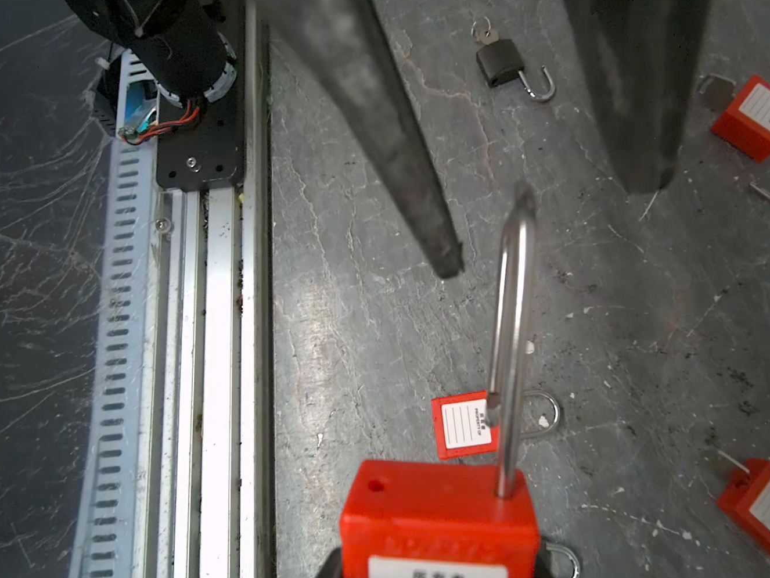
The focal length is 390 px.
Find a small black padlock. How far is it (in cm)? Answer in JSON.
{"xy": [499, 58], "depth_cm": 32.2}
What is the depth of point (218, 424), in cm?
29.2
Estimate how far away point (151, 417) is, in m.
0.294
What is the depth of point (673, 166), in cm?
6.9
